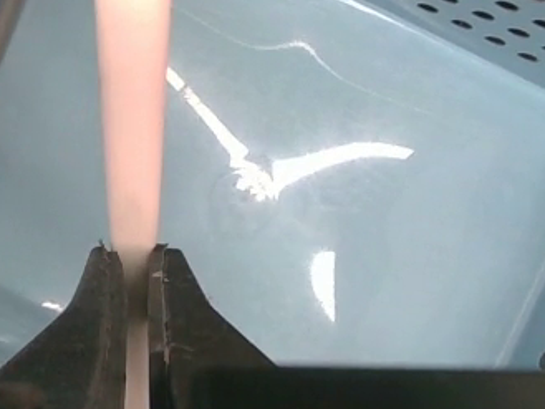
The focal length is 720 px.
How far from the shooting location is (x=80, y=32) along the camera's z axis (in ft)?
0.910

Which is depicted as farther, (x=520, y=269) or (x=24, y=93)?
(x=520, y=269)

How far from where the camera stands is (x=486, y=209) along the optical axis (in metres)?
0.320

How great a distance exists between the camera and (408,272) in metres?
0.315

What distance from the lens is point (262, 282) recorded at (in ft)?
0.993

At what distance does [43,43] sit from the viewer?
27.5 cm

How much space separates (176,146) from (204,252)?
0.148ft

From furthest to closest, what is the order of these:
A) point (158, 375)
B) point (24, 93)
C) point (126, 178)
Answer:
point (24, 93) → point (126, 178) → point (158, 375)

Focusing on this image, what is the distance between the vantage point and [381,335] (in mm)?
315

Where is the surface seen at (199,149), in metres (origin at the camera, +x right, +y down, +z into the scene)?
(-0.030, -0.022, 0.292)

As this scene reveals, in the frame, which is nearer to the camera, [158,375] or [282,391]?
[282,391]

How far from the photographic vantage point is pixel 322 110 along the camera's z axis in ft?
0.987

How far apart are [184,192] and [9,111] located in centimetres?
7.8

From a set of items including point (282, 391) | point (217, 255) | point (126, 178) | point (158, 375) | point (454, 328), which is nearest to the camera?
point (282, 391)

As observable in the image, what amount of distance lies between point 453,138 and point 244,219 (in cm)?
9.3

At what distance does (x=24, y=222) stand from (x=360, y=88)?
5.83 inches

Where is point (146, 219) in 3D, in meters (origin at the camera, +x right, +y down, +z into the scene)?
(-0.024, 0.003, 0.137)

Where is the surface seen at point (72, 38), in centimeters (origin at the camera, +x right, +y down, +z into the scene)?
(-8.0, -6.6, 27.7)

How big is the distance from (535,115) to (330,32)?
0.094 meters

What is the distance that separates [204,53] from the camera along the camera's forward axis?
0.289 metres

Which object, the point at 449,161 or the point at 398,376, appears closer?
the point at 398,376

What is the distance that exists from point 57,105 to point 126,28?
166 mm

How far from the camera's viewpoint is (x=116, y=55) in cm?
12.6
